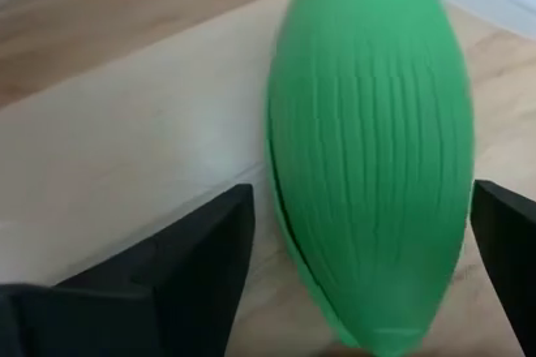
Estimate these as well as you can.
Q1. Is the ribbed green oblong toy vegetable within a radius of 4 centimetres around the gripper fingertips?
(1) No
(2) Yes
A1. 2

